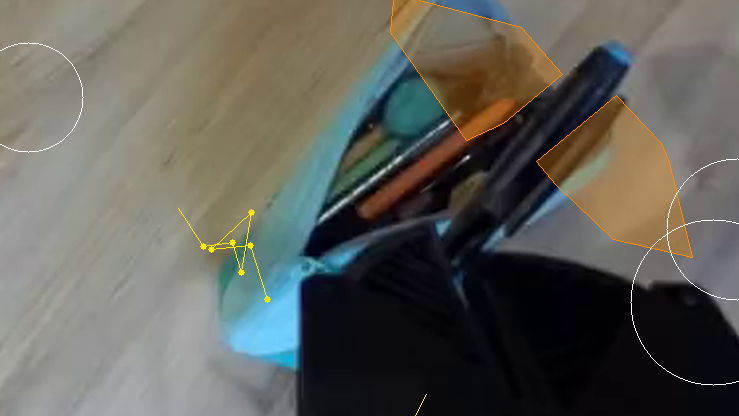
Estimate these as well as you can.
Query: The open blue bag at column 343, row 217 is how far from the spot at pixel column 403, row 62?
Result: 92mm
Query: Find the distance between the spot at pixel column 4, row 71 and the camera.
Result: 452mm
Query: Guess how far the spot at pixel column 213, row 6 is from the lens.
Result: 463mm
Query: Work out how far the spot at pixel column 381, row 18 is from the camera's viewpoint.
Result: 466mm
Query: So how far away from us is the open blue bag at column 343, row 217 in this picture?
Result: 407mm
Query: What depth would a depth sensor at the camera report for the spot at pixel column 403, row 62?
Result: 379mm
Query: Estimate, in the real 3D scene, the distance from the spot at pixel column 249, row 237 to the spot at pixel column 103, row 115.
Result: 126mm
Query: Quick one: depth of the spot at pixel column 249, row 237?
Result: 437mm
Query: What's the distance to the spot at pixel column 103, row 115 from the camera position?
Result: 450mm
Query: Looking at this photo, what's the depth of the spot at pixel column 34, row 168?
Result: 442mm
